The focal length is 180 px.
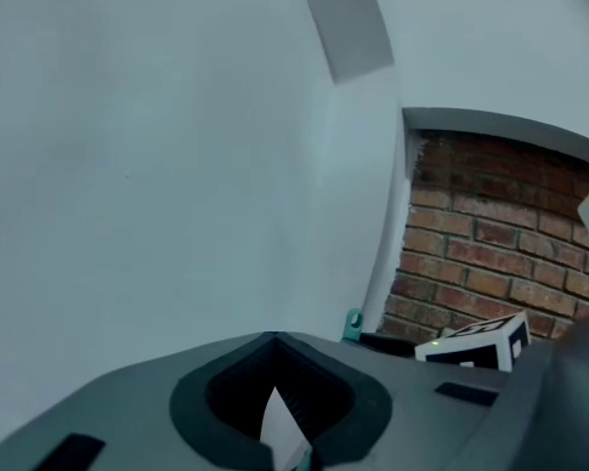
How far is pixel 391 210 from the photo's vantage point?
13.54 inches

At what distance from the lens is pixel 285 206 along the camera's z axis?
1.029 ft

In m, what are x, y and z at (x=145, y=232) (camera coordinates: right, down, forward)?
(-0.147, -0.004, 0.147)

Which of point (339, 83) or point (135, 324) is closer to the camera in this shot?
point (135, 324)

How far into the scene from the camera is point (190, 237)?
18.9cm

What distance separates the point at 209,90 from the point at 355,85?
33.9 cm

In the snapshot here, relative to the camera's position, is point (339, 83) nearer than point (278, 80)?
No

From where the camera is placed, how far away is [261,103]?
0.230 metres

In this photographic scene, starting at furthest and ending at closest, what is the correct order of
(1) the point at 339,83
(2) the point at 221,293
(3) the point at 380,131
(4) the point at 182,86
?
(1) the point at 339,83, (3) the point at 380,131, (2) the point at 221,293, (4) the point at 182,86

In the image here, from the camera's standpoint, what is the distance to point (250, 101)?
0.214m

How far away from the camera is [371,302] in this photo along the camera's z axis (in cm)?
36.1

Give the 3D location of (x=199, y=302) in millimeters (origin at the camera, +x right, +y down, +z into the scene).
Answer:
(-123, 89, 211)

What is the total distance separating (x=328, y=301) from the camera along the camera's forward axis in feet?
1.124

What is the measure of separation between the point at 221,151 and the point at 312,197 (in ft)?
0.700

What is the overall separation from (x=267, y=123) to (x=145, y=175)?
185mm

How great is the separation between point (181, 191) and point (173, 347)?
0.201 m

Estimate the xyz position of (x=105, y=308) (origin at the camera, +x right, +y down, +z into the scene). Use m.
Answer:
(-0.185, 0.072, 0.117)

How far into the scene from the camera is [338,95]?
1.206ft

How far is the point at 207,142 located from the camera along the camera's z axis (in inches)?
7.19

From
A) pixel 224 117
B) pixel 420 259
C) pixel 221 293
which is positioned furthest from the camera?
pixel 420 259

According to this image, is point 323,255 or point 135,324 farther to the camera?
point 323,255

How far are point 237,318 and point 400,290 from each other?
401 mm

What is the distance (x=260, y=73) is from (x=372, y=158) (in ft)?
0.777
